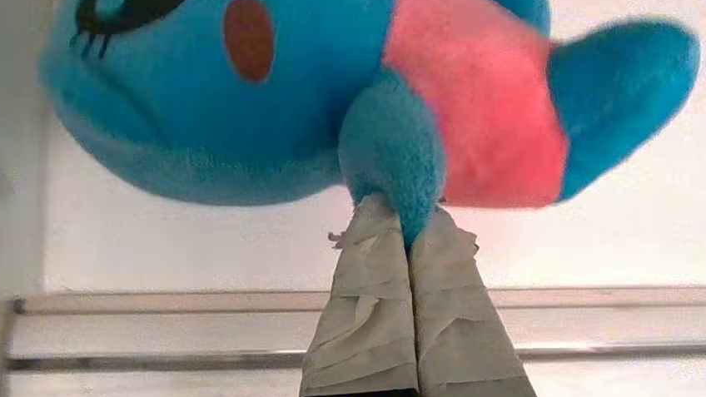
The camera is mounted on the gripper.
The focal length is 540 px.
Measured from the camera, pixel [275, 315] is 10 inches away.
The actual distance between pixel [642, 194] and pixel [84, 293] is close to 11 inches.
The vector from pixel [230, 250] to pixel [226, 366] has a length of 2 inches.
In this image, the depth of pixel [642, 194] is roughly 11 inches.
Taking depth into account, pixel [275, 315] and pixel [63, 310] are 4 inches apart.
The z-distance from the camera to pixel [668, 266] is 11 inches.
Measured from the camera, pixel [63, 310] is 10 inches away.
